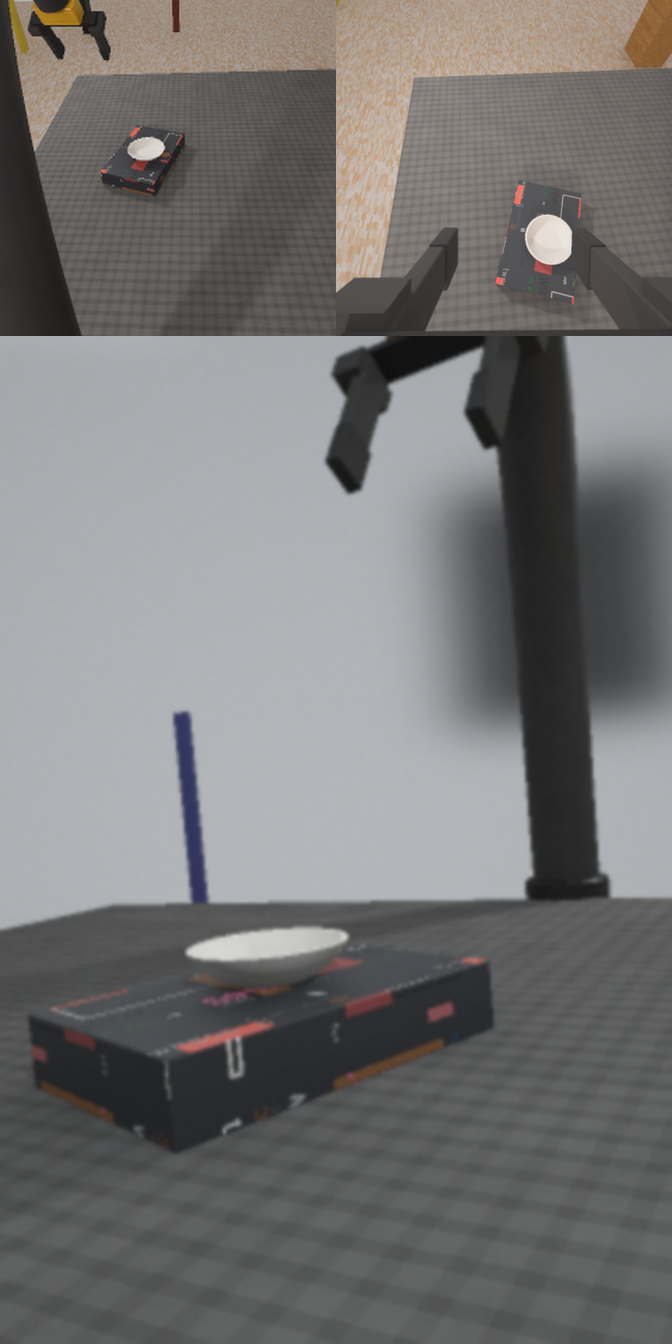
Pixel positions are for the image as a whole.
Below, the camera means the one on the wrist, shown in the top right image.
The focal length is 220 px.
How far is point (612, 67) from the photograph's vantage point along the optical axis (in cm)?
187.2

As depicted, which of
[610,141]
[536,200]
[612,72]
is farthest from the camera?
[612,72]

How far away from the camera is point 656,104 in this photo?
0.650m

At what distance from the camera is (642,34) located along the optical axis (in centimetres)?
175.4

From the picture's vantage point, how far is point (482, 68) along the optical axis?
183.3 centimetres

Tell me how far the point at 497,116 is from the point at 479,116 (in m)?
0.050

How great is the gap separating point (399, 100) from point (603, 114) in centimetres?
149.2

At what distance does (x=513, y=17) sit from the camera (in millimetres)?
2235

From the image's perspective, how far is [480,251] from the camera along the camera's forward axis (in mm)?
441

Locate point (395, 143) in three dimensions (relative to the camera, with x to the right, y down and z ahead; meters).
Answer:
(-0.699, -0.154, 1.445)

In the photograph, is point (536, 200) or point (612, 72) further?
point (612, 72)

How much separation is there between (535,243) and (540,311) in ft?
0.377

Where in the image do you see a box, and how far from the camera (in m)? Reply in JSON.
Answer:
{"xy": [517, 252], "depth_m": 0.405}

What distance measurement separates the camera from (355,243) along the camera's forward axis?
3.729 feet

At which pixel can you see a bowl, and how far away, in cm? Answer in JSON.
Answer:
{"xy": [548, 239], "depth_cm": 41.2}

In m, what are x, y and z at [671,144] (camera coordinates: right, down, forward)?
(0.441, -0.061, 0.578)

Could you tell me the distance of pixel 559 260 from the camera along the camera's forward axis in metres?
0.381

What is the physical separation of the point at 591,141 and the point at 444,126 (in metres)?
0.392
